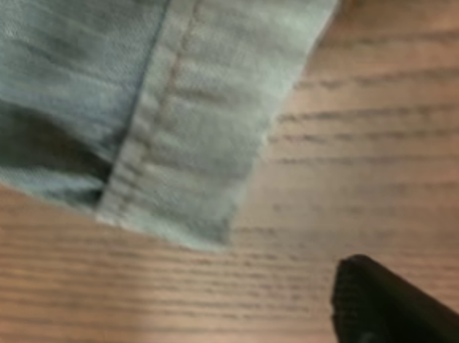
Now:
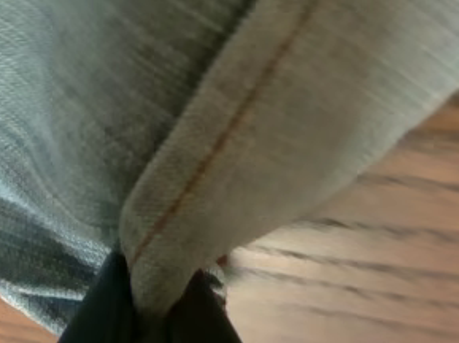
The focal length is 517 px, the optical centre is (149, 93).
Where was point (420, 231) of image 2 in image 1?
[346, 80]
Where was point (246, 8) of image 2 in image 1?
out of view
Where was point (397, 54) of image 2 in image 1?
out of view
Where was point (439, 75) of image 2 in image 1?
out of view
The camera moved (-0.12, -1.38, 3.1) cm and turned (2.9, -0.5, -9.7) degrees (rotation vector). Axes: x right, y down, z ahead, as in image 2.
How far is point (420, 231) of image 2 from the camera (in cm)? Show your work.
In image 1: (346, 80)
Lens distortion: small
With the camera's turn undone = (346, 80) rotated by (-2.9, 0.5, 9.7) degrees = (349, 140)
Disparity in y = 140 - 231 = -91 px
Pixels from centre = 140 - 93 = 47 px
Depth = (focal length * move down - pixels from centre * move ahead) / disparity = (517 * (-1.38) - 47 * 3.1) / (-91) = (-713.46 - 145.7) / (-91) = -859.16 / (-91) = 9.4 cm
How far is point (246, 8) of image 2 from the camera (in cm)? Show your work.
In image 1: out of view, so can't triangulate
Estimated depth: about 8.2 cm
